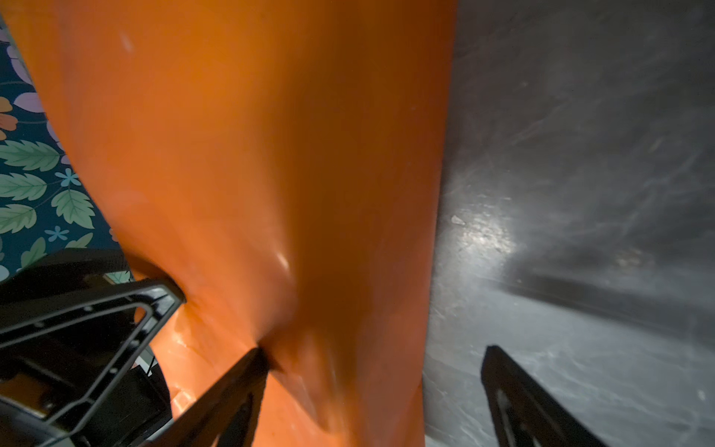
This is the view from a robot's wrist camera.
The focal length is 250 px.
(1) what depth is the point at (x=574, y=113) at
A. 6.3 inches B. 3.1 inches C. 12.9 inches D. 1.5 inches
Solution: B. 3.1 inches
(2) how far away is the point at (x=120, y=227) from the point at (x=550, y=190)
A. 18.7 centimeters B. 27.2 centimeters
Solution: A. 18.7 centimeters
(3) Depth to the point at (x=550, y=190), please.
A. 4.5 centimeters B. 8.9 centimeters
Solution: B. 8.9 centimeters
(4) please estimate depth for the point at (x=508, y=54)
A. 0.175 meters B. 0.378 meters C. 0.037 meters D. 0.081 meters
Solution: D. 0.081 meters
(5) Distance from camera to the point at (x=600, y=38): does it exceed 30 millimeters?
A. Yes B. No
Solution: A. Yes
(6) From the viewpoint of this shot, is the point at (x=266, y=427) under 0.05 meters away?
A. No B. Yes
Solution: A. No
